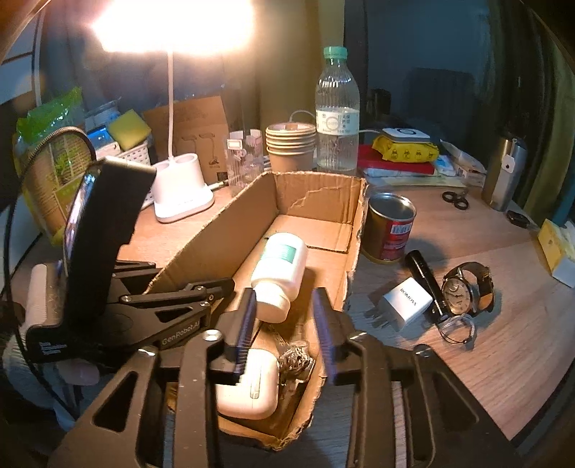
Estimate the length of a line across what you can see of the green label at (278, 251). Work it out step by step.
True span ≈ 2.8 cm
Edge pixels: (264, 250), (294, 254)
Span in the image = sqrt((294 - 264)^2 + (254 - 250)^2) = 30 px
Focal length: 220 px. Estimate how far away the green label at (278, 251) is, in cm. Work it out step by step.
Distance = focal length * true span / span in the image = 220 * 2.8 / 30 = 20.5 cm
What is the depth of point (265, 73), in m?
0.369
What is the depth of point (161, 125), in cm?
31.6
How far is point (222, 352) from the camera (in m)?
0.071
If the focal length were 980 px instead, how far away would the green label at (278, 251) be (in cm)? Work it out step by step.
Distance = focal length * true span / span in the image = 980 * 2.8 / 30 = 91.5 cm
